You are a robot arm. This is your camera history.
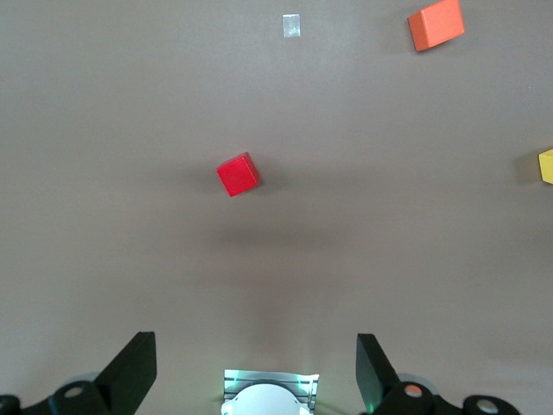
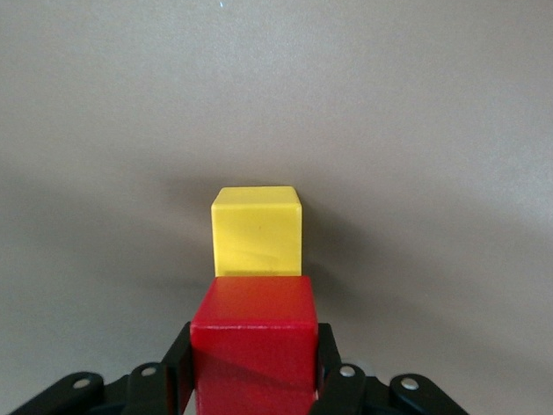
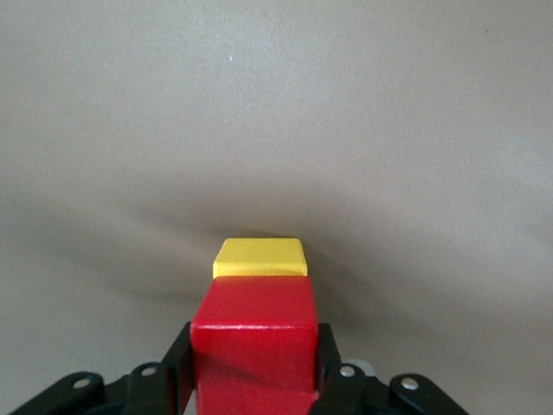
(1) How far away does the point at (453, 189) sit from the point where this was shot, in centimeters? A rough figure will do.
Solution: Looks like 21 cm.
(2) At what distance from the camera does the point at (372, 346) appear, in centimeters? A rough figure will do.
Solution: Approximately 24 cm.
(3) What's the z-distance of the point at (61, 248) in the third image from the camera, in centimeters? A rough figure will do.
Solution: 22 cm.
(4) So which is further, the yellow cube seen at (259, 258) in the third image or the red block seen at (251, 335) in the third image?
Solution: The yellow cube is the more distant one.
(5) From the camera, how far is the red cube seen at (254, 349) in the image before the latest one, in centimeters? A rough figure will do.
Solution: 13 cm.
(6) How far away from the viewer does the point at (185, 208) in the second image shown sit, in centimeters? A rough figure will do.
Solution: 23 cm or so.
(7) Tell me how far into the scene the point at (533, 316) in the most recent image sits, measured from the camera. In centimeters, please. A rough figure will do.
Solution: Looks like 23 cm.
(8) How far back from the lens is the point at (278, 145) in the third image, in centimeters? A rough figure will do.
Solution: About 21 cm.
